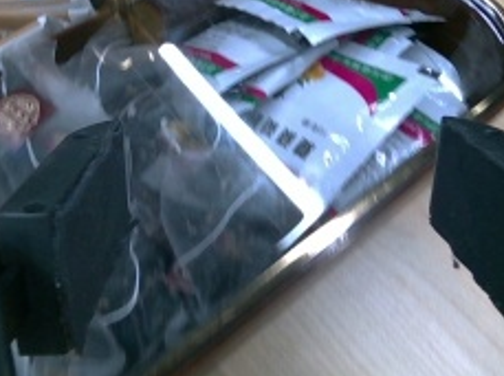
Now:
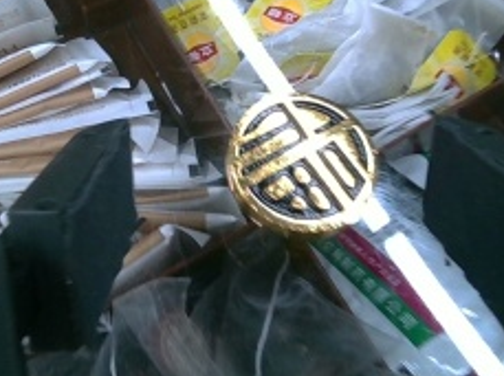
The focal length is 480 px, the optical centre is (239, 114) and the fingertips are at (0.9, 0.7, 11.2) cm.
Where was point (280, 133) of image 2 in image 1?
out of view
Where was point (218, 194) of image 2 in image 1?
out of view
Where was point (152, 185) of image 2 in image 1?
[30, 0]
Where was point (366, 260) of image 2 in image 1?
[198, 54]
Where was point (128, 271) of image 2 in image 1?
[14, 40]
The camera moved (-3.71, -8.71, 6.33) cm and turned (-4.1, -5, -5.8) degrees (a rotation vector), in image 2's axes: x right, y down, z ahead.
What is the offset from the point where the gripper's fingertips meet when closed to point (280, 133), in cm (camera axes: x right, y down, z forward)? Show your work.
Match in image 1: out of view, so can't triangulate
Estimated depth ≈ 11.2 cm
Right of the camera = (x - centre x) · depth / focal length = (280 - 239) · 11.2 / 480 = 1.0 cm
Down from the camera = (y - centre y) · depth / focal length = (133 - 114) · 11.2 / 480 = 0.4 cm
Offset = (right, down, depth) - fingertips = (1.0, 0.4, 11.2) - (0.9, 0.7, 11.2) = (0.1, -0.3, 0.0) cm
Between the fingers? yes
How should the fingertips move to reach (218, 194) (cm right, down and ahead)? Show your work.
Match in image 1: out of view, so can't triangulate
Estimated depth ≈ 12.9 cm
Right of the camera = (x - centre x) · depth / focal length = (218 - 239) · 12.9 / 480 = -0.6 cm
Down from the camera = (y - centre y) · depth / focal length = (194 - 114) · 12.9 / 480 = 2.1 cm
Offset = (right, down, depth) - fingertips = (-0.6, 2.1, 12.9) - (0.9, 0.7, 11.2) = (-1.5, 1.4, 1.7) cm
Between the fingers? no
